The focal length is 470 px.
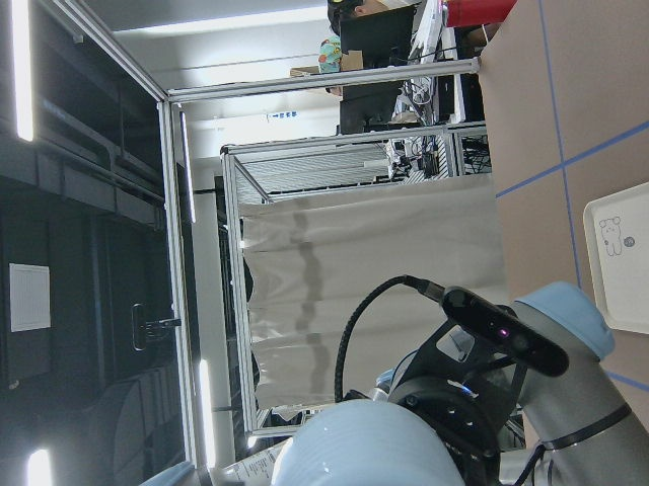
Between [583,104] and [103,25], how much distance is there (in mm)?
952

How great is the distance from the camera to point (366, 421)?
0.24 meters

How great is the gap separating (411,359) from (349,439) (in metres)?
0.16

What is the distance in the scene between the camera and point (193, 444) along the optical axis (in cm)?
135.5

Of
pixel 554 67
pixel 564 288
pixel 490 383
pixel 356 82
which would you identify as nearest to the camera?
pixel 490 383

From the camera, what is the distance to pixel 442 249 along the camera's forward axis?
1901 mm

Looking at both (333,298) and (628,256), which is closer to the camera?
(628,256)

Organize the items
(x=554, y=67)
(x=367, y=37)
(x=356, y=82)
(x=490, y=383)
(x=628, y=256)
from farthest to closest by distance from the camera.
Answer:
(x=367, y=37) → (x=356, y=82) → (x=554, y=67) → (x=628, y=256) → (x=490, y=383)

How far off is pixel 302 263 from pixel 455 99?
94.5cm

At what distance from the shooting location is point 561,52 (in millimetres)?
891

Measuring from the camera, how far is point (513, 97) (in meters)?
1.13

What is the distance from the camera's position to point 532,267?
112.4 cm

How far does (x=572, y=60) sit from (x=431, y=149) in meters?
1.29

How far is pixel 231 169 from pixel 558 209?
4.505 ft

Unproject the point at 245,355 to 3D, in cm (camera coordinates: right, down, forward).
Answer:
(-32.4, 46.6, 190.5)

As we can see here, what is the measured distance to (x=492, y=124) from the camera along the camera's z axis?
1296 millimetres

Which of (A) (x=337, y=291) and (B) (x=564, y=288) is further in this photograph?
(A) (x=337, y=291)

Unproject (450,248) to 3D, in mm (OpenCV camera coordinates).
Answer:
(506, 29, 1899)

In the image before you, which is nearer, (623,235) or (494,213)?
(623,235)

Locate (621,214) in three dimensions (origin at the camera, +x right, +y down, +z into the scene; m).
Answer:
(0.477, -0.044, 0.756)

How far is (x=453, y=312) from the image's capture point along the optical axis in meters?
0.34

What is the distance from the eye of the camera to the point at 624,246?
0.76m

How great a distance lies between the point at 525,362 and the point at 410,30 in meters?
2.02
